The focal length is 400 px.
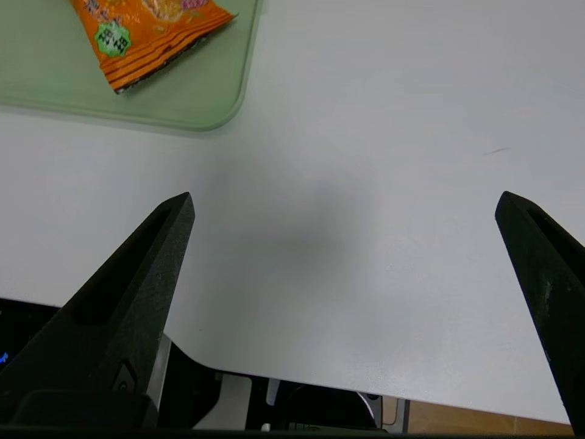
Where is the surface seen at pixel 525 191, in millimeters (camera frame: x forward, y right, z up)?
(290, 176, 21)

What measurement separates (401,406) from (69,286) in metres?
0.26

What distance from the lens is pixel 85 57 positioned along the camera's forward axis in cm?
32.1

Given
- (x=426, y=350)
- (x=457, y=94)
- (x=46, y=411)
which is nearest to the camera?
(x=46, y=411)

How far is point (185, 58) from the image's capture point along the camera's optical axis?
316mm

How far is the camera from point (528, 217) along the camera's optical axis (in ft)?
0.32

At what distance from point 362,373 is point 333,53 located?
24.5cm

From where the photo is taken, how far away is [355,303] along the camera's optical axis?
0.28 metres

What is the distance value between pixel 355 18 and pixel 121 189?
22.9 cm

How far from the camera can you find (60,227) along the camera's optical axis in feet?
0.99

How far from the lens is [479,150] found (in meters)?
0.30

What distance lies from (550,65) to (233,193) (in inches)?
10.65

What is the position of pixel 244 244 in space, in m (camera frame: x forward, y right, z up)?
(0.294, -0.035, -0.019)

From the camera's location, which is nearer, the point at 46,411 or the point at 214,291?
the point at 46,411

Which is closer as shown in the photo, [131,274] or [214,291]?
[131,274]

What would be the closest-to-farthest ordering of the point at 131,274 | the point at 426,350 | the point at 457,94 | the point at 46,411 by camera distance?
the point at 46,411, the point at 131,274, the point at 426,350, the point at 457,94

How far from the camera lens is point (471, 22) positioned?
0.31 meters

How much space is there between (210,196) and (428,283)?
174mm

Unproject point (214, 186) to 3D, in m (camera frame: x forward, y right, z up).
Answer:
(0.302, -0.059, 0.025)

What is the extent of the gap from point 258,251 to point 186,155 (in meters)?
0.09

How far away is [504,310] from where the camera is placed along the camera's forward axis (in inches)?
10.95

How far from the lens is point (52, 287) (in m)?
0.30

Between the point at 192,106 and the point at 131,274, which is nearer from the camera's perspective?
the point at 131,274
